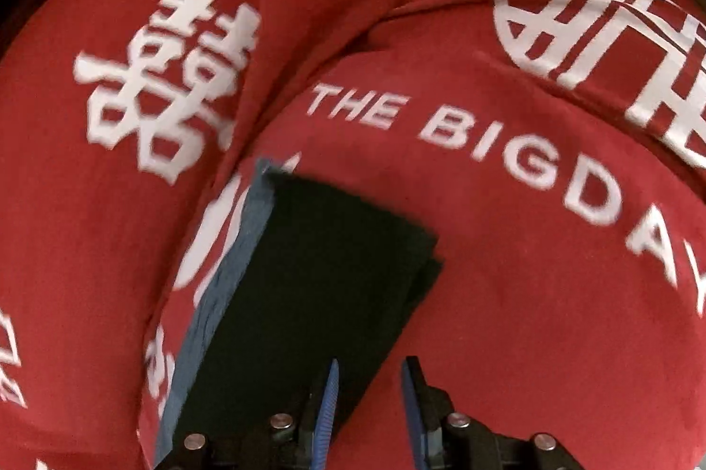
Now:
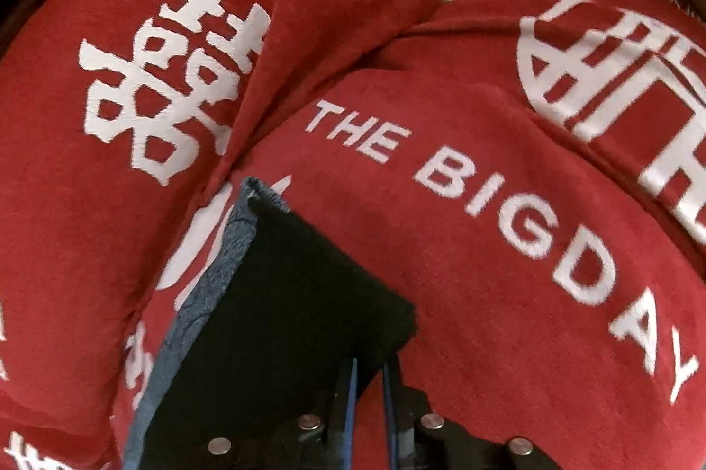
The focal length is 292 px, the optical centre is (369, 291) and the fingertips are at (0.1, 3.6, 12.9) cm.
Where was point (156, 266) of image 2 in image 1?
[170, 267]
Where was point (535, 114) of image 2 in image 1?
[520, 70]
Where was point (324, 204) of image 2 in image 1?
[337, 172]
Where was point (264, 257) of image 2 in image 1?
[285, 224]
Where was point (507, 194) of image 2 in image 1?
[508, 138]
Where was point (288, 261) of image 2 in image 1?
[310, 224]
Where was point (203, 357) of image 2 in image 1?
[229, 339]
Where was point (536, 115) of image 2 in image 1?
[521, 71]
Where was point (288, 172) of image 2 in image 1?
[296, 151]
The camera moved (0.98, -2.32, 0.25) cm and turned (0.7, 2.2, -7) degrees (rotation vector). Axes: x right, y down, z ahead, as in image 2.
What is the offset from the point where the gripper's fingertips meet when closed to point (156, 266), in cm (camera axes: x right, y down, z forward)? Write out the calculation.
Same point in image 1: (170, 267)
Lens distortion: too large to triangulate
Estimated depth ≈ 25.1 cm
Right of the camera ≈ -22.8 cm
Down from the camera ≈ -2.7 cm
From the fingertips = (right, down, depth) − fingertips = (-22.8, -2.7, 25.1) − (0.1, 3.6, 12.9) = (-22.9, -6.3, 12.2) cm
Between the fingers? no
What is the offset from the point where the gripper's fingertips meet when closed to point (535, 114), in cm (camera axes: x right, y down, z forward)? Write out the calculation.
Same point in image 1: (520, 70)
Lens distortion: too large to triangulate
Estimated depth ≈ 14.8 cm
Right of the camera ≈ 11.4 cm
Down from the camera ≈ -12.2 cm
From the fingertips = (right, down, depth) − fingertips = (11.4, -12.2, 14.8) − (0.1, 3.6, 12.9) = (11.3, -15.8, 1.9) cm
Between the fingers? no
